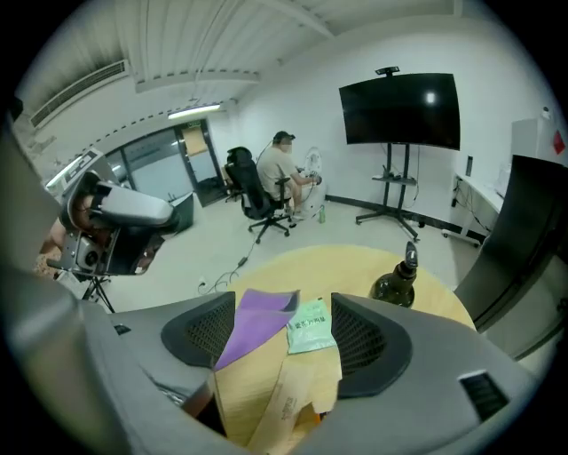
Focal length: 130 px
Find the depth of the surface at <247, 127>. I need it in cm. Around 483.6 centimetres
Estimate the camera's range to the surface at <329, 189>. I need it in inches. Around 143.8 inches
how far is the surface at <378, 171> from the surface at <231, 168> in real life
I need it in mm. Around 2998 millimetres
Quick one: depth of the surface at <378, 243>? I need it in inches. Around 74.9 inches
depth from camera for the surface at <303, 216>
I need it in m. Around 3.042 metres
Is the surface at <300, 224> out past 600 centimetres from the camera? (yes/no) No
